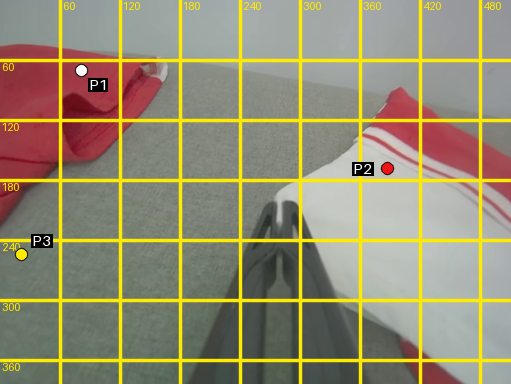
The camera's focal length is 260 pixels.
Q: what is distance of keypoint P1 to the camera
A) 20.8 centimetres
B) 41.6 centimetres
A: A
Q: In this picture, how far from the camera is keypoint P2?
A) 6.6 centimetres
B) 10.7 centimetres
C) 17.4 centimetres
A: C
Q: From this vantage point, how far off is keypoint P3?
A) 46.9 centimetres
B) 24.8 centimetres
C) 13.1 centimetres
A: C
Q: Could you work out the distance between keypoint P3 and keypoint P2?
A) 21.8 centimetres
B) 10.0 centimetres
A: A
